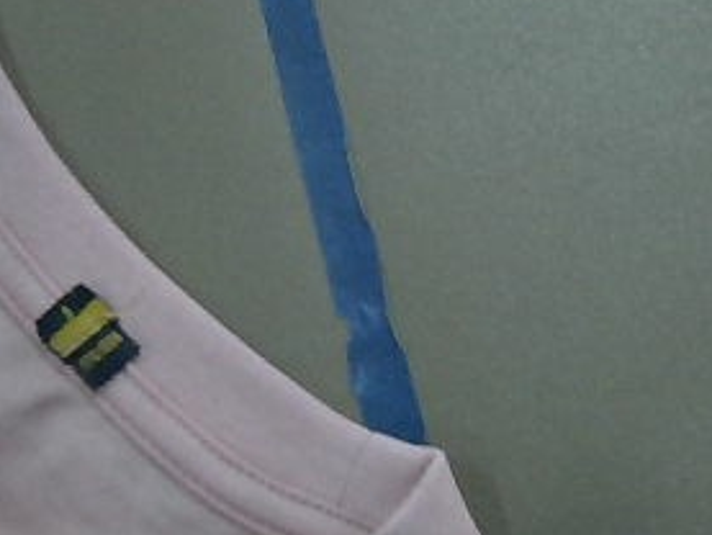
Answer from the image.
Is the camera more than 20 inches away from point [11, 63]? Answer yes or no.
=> No
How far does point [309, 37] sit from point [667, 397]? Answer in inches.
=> About 3.6 inches
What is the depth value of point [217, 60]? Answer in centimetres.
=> About 22.4 centimetres
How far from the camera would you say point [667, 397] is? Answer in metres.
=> About 0.201 metres
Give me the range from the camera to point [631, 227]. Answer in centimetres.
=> About 21.0 centimetres
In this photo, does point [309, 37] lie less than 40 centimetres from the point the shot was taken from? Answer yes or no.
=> Yes
